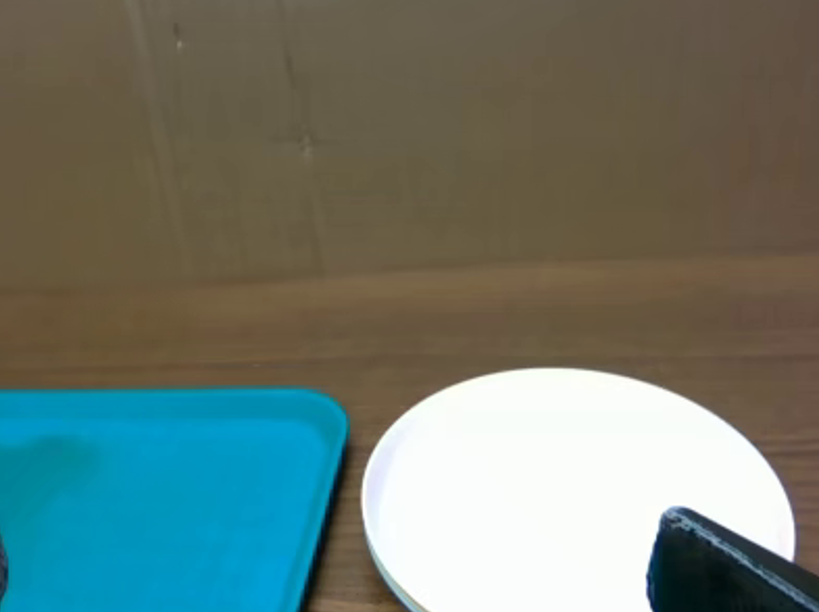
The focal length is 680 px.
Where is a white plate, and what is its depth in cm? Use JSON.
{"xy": [530, 471], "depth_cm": 35.3}
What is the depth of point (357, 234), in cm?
63.1
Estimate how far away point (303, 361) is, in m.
0.51
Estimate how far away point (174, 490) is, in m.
0.39
